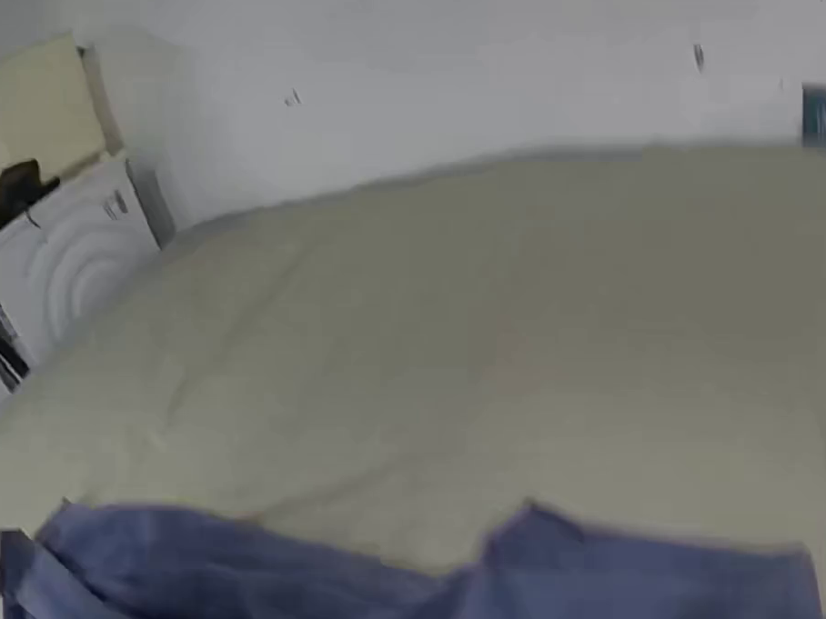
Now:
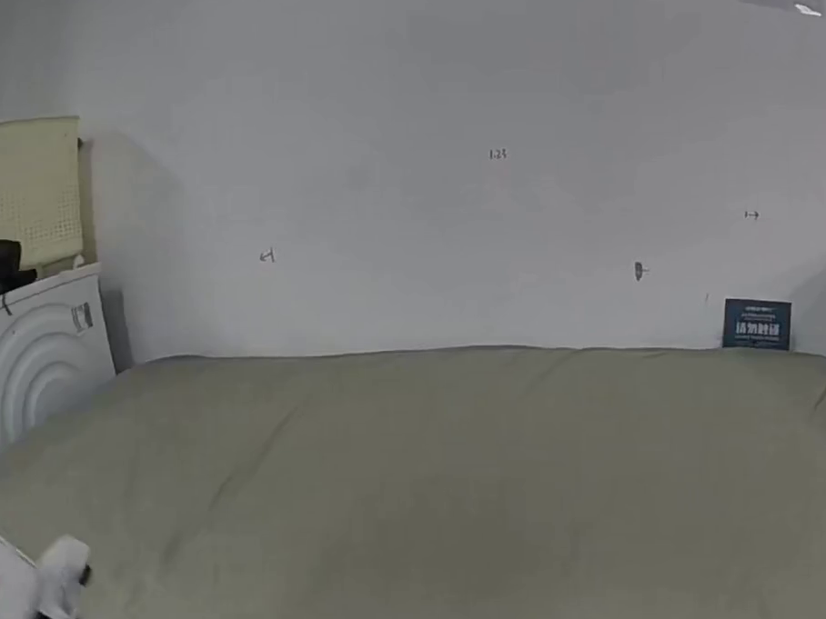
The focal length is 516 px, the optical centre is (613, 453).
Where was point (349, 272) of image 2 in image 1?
[376, 94]
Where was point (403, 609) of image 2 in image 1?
[390, 435]
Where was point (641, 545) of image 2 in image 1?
[679, 349]
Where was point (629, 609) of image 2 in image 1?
[654, 427]
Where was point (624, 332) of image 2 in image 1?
[687, 125]
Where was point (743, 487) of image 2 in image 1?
[814, 284]
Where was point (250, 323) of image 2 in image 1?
[282, 167]
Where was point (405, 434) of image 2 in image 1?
[426, 244]
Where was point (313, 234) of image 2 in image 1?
[332, 65]
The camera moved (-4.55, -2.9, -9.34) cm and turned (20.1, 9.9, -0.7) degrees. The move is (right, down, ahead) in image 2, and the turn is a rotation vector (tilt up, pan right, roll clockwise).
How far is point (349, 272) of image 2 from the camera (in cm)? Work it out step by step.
Same point in image 1: (376, 94)
Lens distortion: too large to triangulate
Estimated depth ~ 113.4 cm
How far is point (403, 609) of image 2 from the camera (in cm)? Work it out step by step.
Same point in image 1: (390, 435)
Lens distortion: too large to triangulate
Estimated depth ~ 40.2 cm
